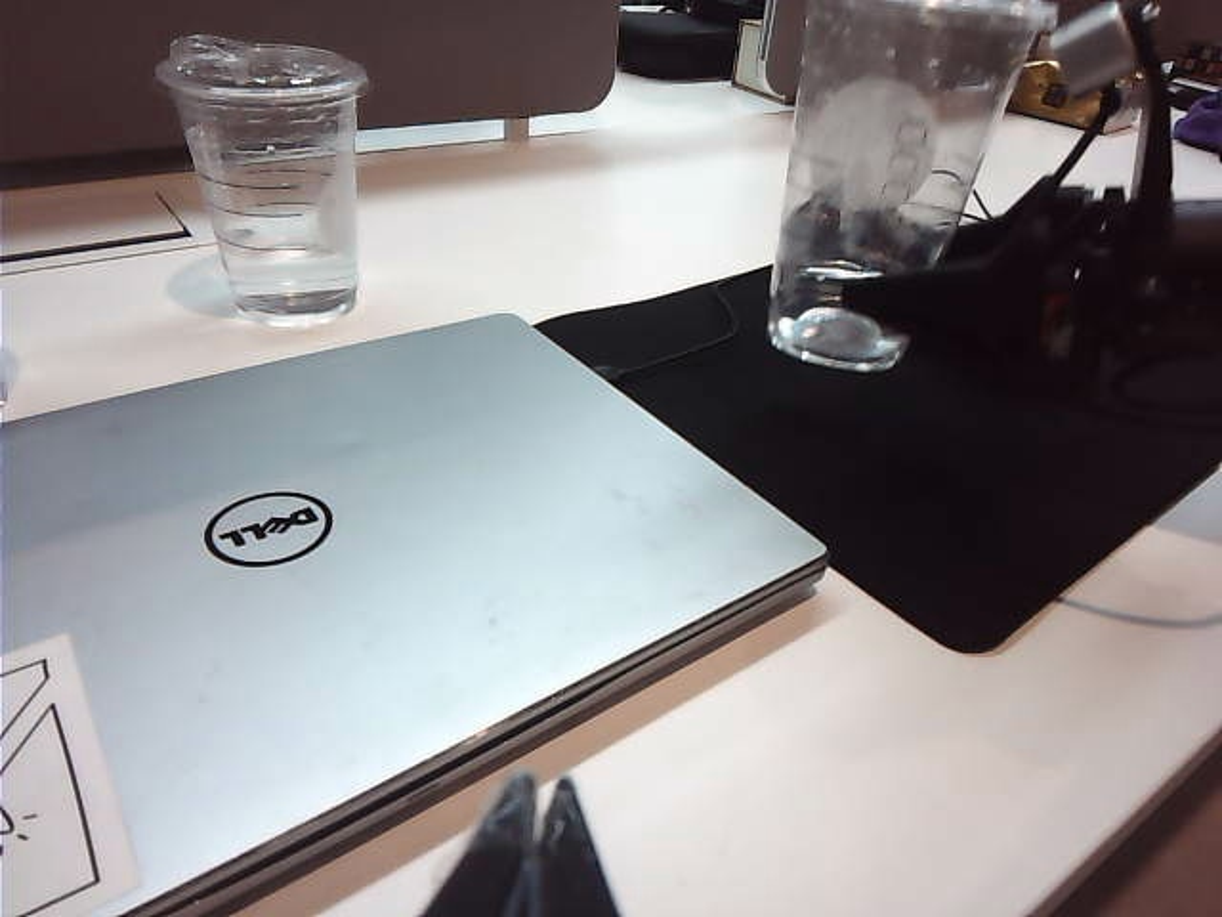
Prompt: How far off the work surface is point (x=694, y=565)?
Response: About 0.020 m.

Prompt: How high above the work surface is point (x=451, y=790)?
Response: About 0.000 m.

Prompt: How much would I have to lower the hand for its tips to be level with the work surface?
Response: About 0.132 m.

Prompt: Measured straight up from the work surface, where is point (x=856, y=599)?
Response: About 0.000 m.

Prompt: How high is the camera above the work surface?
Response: About 0.217 m.

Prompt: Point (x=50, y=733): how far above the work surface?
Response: About 0.020 m.

